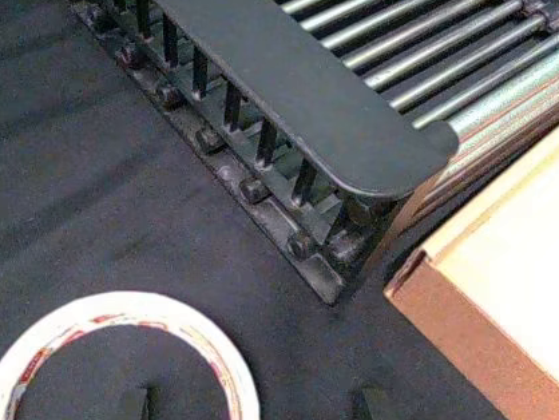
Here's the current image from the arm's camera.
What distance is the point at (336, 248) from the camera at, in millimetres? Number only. 189
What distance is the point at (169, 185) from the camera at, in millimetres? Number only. 232
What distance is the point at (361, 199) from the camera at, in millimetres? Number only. 133
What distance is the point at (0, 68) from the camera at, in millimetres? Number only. 257
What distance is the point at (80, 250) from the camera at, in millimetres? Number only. 208
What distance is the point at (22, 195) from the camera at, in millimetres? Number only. 218
